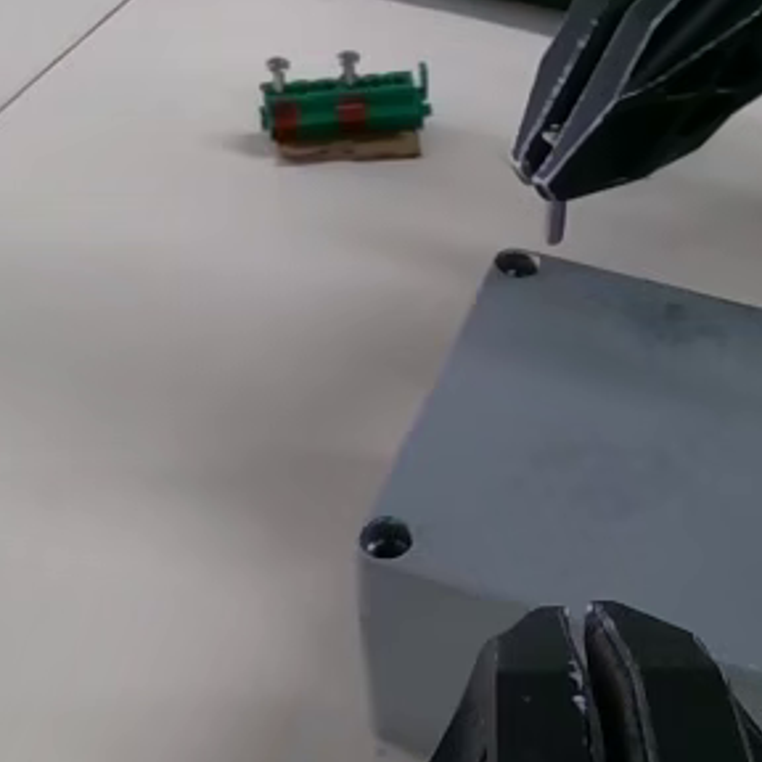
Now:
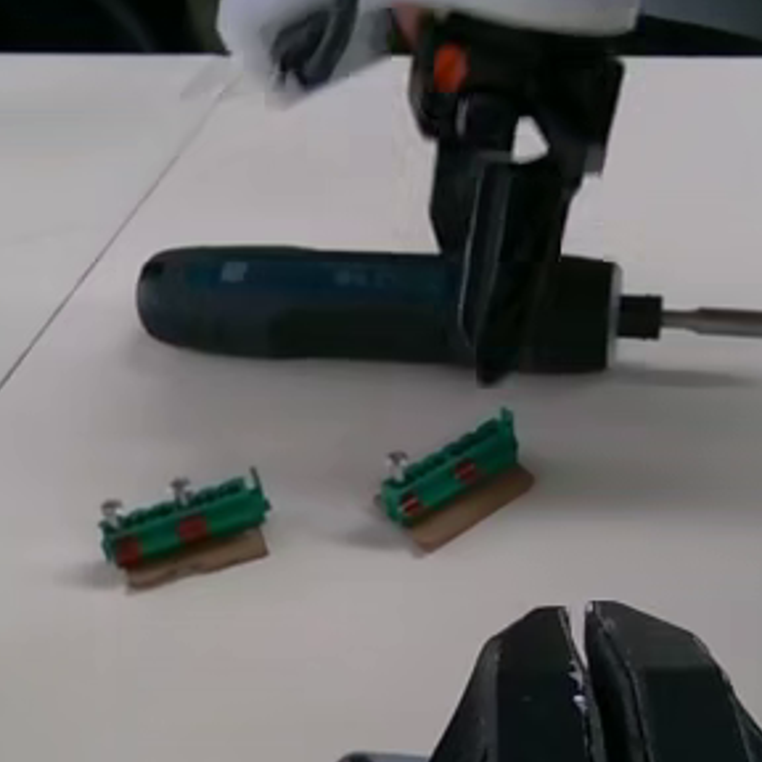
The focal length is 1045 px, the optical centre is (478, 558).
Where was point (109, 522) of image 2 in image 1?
[272, 84]
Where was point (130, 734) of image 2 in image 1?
[265, 280]
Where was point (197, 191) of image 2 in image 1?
out of view
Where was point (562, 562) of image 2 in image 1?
[715, 219]
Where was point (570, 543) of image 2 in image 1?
[726, 205]
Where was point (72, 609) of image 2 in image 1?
[221, 168]
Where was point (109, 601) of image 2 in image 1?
[259, 173]
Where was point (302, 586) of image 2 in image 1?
[452, 189]
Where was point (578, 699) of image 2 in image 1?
on the gripper
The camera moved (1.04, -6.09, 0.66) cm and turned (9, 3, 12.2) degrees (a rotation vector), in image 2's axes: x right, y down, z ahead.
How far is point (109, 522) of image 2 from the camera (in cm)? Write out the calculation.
In image 1: (272, 84)
Lens distortion: small
Corrected for the turn = (272, 84) rotated by (-9, -3, -12.2) degrees = (152, 321)
Parallax in y = 321 - 522 = -201 px
Pixels from centre = 321 - 558 = -237 px
Depth = (focal length * move down - pixels from centre * move ahead) / parallax = (1045 * (-6.09) - (-237) * 0.66) / (-201) = (-6364.05 - (-156.42)) / (-201) = -6207.63 / (-201) = 30.9 cm
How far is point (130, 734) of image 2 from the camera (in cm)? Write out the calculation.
In image 1: (265, 280)
Lens distortion: small
Corrected for the turn = (265, 280) rotated by (-9, -3, -12.2) degrees = (177, 502)
Parallax in y = 502 - 734 = -232 px
Pixels from centre = 502 - 558 = -56 px
Depth = (focal length * move down - pixels from centre * move ahead) / parallax = (1045 * (-6.09) - (-56) * 0.66) / (-232) = (-6364.05 - (-36.96)) / (-232) = -6327.09 / (-232) = 27.3 cm
